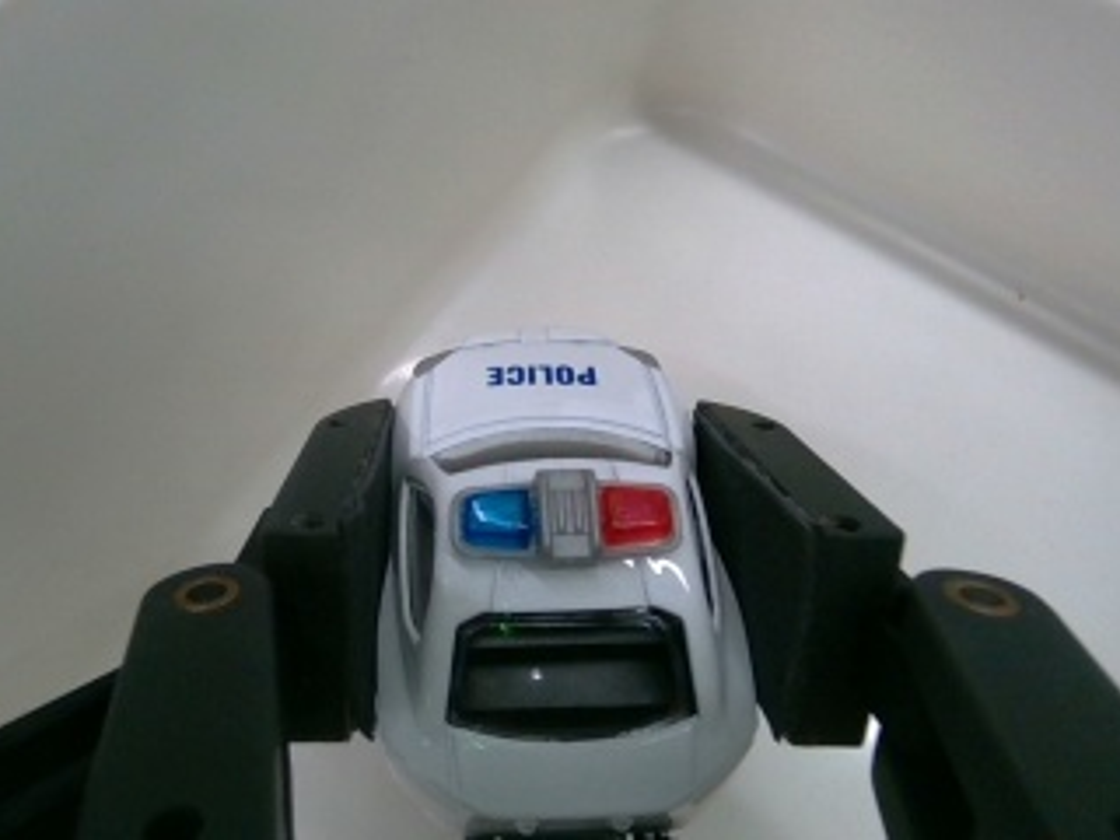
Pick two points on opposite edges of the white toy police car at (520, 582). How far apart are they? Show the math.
Real size ≈ 3.9 cm
Edges: (387, 585), (726, 578)
Apparent size = √((726 - 387)² + (585 - 578)²) = 339 px
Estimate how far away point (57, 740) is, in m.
0.066
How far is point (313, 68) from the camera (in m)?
0.100
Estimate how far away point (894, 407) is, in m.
0.145
